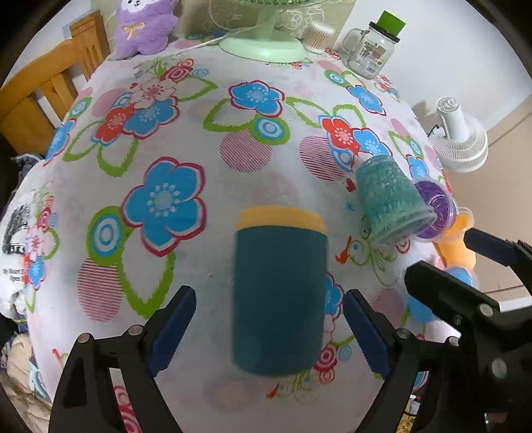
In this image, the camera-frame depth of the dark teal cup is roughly 11.1 centimeters.
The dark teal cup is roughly 6.1 centimeters across.
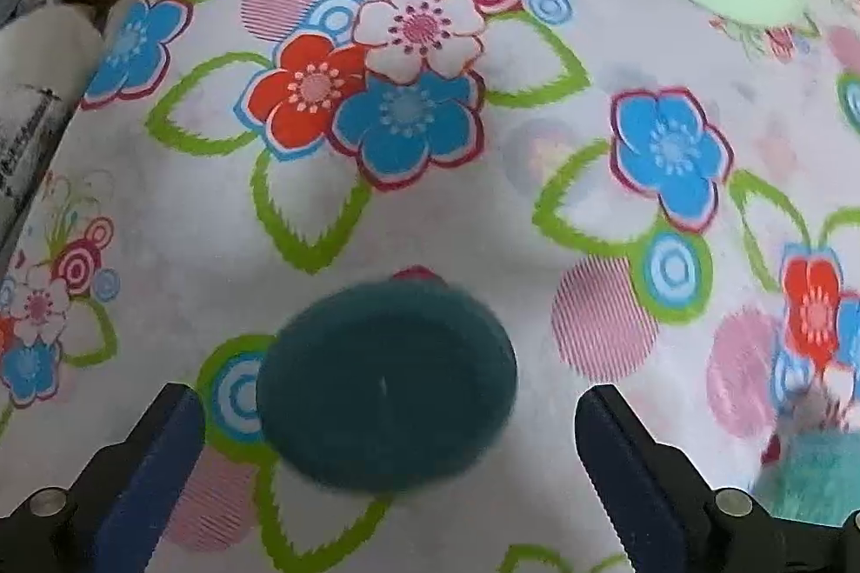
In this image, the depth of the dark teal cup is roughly 11.9 centimeters.
